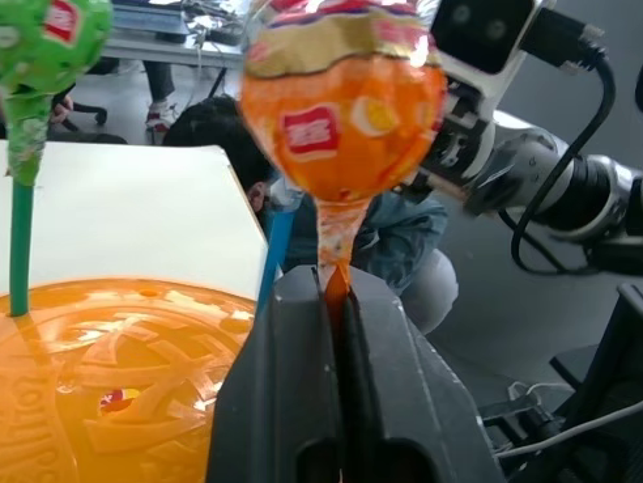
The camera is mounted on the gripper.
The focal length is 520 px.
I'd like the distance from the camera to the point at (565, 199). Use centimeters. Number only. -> 35.0
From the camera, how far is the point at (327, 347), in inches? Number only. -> 2.7
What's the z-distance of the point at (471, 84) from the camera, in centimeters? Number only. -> 25.7
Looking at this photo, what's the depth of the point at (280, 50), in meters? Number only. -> 0.086
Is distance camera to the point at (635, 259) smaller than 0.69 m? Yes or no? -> yes
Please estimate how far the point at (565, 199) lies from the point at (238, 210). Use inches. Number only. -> 16.8
